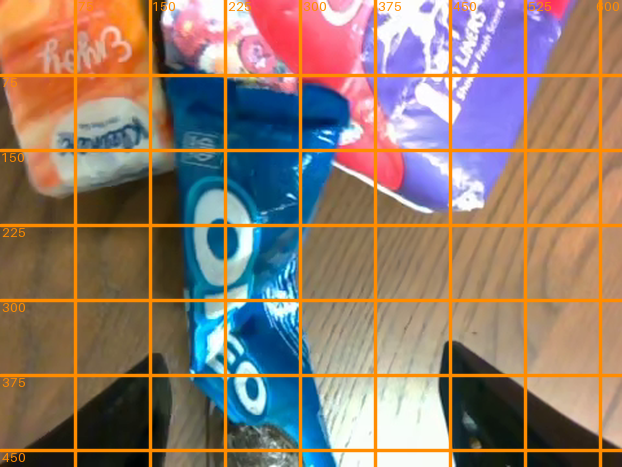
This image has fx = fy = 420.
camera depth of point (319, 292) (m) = 0.186
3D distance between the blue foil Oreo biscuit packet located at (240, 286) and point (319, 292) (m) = 0.055
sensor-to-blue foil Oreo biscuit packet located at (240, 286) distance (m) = 0.138
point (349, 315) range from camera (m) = 0.188
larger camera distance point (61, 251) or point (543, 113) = point (543, 113)
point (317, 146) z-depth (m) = 0.131
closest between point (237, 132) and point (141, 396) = point (141, 396)
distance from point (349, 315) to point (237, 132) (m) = 0.097
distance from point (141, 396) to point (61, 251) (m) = 0.110
